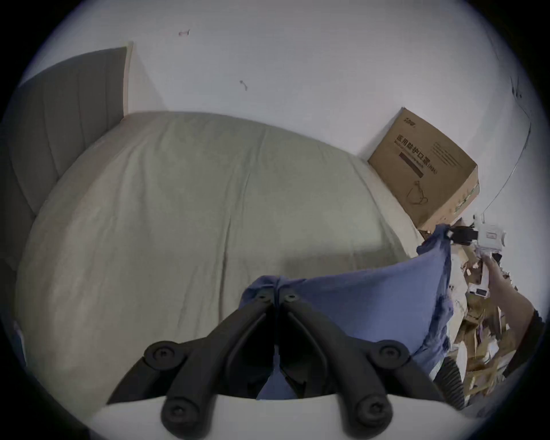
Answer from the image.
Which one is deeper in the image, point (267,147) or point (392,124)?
point (392,124)

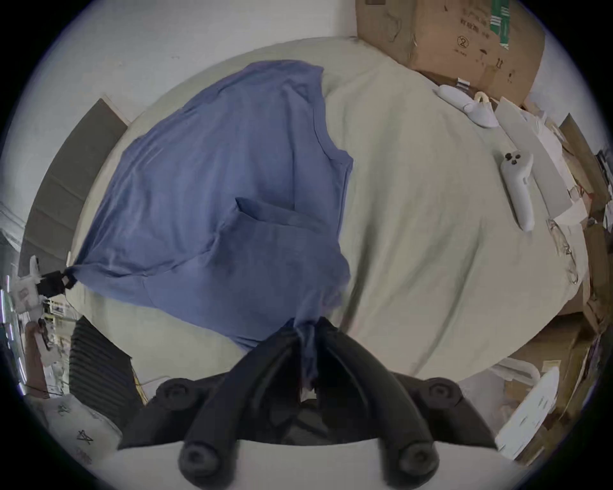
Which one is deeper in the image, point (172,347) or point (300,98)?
point (300,98)

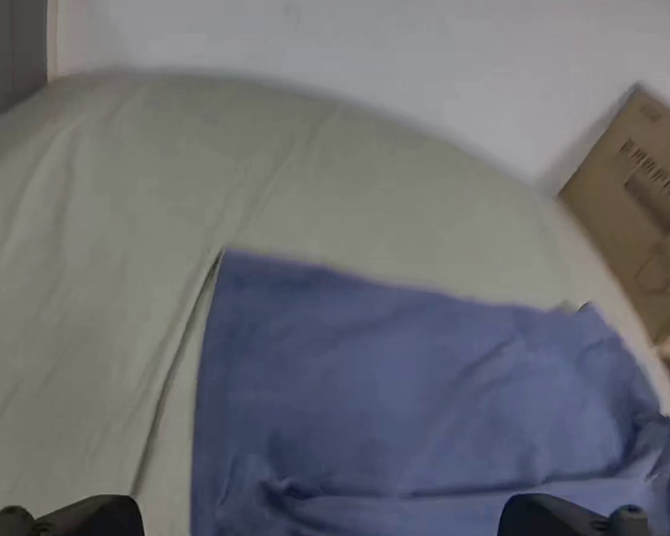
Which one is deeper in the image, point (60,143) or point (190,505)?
point (60,143)

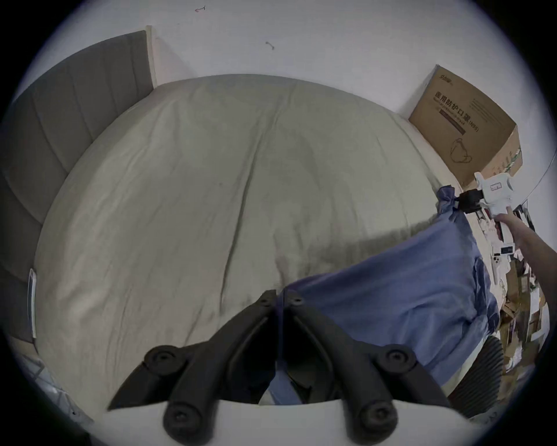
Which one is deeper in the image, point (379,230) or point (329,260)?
point (379,230)

